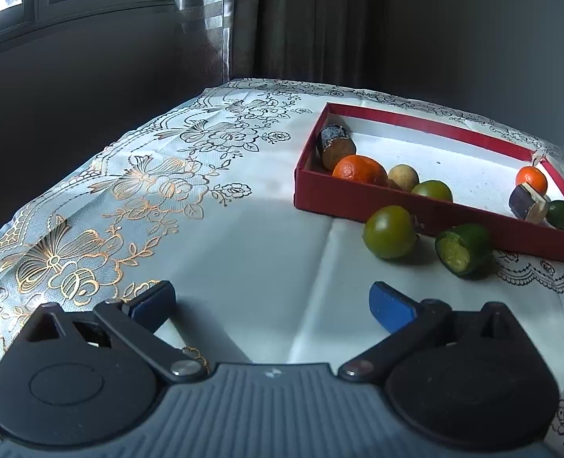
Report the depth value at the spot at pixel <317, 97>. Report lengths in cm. 45.4 centimetres
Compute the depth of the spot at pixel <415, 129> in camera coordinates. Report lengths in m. 0.320 metres
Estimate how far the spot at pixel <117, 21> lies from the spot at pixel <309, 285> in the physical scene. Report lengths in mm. 724 millimetres
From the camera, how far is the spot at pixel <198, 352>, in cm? 12.9 centimetres
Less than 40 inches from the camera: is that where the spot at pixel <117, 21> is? yep
